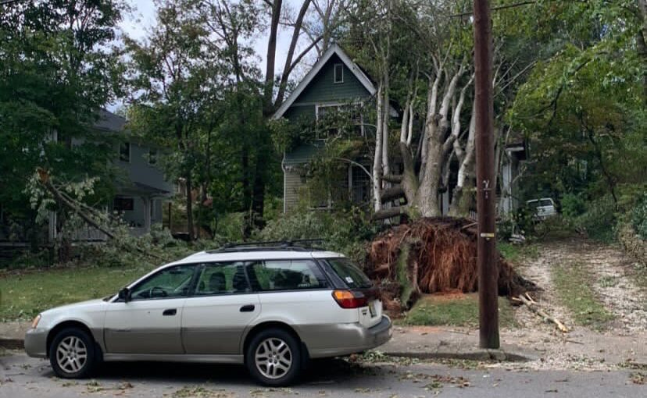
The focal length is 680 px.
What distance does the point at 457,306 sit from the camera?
12430 mm

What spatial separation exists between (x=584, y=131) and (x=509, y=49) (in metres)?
8.16

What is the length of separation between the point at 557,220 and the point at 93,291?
1817cm

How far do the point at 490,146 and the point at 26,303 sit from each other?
34.1 ft

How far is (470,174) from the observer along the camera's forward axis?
64.7 ft

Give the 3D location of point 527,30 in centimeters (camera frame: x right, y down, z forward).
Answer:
(510, -420, 1689)

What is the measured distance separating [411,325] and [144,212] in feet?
94.5

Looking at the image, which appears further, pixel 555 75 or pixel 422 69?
pixel 422 69

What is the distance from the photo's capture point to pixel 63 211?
19156mm

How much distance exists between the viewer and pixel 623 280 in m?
15.1

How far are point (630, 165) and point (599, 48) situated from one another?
12.2 metres

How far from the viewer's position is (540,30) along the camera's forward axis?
57.5 ft

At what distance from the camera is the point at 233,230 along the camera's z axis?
25.8 m

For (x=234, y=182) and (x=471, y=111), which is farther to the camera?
(x=234, y=182)

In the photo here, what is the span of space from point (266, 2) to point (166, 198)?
46.2 ft

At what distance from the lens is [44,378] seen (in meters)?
8.61

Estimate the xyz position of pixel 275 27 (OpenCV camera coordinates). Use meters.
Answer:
(-2.42, -8.63, 34.06)

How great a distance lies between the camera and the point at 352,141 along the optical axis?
23.9 m

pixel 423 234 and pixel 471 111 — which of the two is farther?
pixel 471 111

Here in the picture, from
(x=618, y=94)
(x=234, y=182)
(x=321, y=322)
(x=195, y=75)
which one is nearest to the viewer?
(x=321, y=322)

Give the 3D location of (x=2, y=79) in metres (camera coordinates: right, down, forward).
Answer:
(-10.53, -3.91, 22.22)

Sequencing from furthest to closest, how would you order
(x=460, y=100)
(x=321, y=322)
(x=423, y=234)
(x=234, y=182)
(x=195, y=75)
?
(x=234, y=182)
(x=195, y=75)
(x=460, y=100)
(x=423, y=234)
(x=321, y=322)

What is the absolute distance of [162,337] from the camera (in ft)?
26.7
